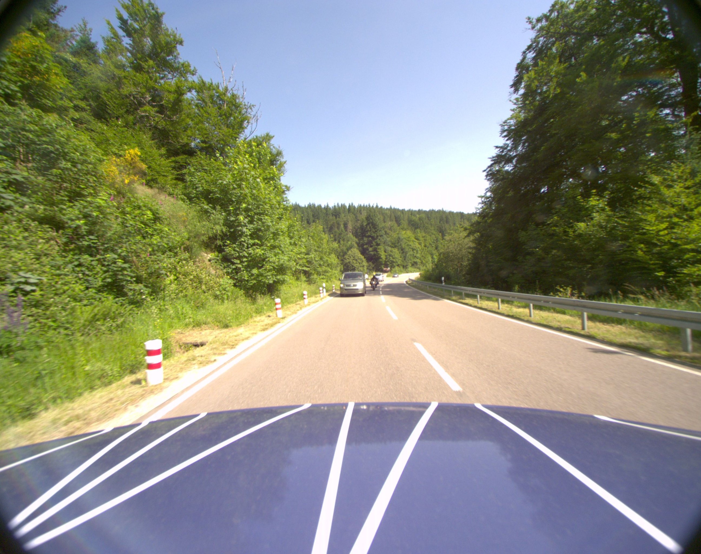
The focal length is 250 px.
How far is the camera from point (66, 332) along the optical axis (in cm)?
501

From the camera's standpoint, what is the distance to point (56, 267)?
6274 mm

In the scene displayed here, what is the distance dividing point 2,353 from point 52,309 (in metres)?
1.98

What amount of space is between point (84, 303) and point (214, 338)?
9.99 feet

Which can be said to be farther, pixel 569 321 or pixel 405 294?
pixel 405 294

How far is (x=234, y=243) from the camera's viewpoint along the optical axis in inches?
479

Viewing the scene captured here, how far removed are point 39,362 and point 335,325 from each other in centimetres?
646

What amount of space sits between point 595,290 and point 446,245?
50.3 metres

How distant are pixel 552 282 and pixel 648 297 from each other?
397 cm

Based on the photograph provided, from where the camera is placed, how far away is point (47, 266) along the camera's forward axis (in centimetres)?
602

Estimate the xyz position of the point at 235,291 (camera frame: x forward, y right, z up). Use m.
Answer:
(11.73, -5.53, -0.55)

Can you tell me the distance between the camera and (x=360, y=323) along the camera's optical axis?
342 inches

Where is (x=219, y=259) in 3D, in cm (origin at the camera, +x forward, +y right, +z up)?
(1163, -626, 97)

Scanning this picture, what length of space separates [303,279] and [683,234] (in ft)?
73.5

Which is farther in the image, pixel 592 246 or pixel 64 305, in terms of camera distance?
pixel 592 246

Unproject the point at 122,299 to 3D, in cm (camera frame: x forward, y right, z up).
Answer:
(706, -659, -57)

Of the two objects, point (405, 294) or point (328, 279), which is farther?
point (328, 279)

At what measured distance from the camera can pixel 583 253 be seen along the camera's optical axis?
1181 centimetres

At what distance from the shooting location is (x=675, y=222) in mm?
8603

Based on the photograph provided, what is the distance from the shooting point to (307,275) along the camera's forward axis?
26.4 metres

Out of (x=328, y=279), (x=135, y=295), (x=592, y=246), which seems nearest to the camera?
(x=135, y=295)

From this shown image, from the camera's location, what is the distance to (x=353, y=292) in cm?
1810

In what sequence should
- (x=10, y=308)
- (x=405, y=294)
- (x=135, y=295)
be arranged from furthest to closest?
(x=405, y=294), (x=135, y=295), (x=10, y=308)
